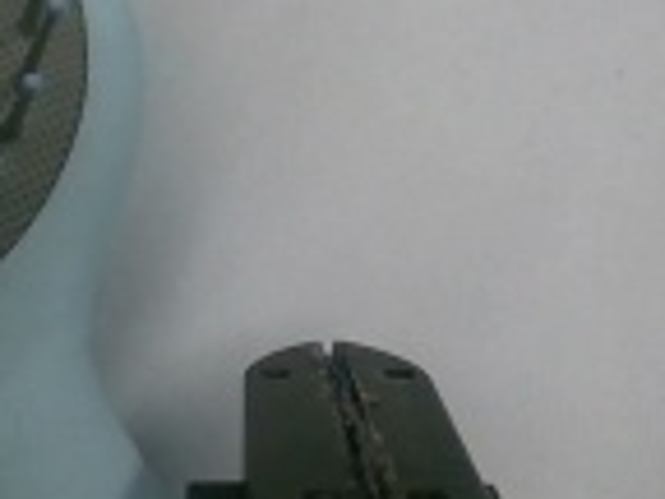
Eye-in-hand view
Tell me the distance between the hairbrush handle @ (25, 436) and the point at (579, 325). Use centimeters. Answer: About 7.1 centimeters
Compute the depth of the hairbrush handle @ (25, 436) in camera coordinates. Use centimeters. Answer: About 8.5 centimeters
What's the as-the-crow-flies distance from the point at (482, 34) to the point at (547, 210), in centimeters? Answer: About 2.5 centimeters
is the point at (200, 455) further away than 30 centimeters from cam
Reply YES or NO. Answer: NO
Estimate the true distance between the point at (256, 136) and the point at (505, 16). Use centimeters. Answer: About 3.7 centimeters
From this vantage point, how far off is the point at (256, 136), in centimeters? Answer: About 13.0 centimeters
